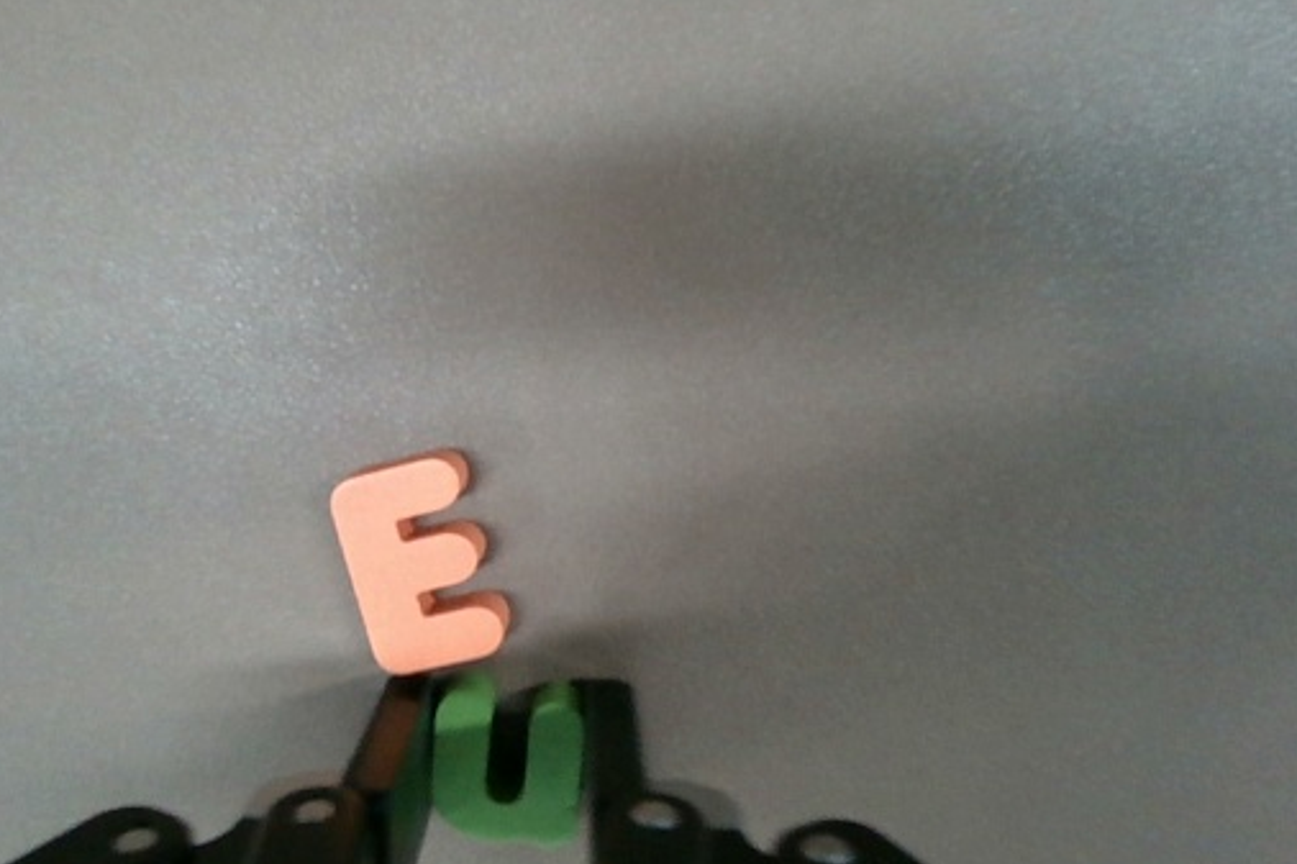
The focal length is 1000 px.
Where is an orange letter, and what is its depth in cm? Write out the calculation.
Pixel: (419, 634)
Opposite edges: (393, 465), (450, 665)
Apparent size = √((450 - 393)² + (665 - 465)²) = 208 px
Physical size ≈ 3.1 cm
Distance from the camera = focal length × physical size / apparent size = 1000 × 3.1 / 208 = 14.9 cm
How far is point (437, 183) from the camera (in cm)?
14.7
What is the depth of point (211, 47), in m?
0.146
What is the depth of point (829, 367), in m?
0.148
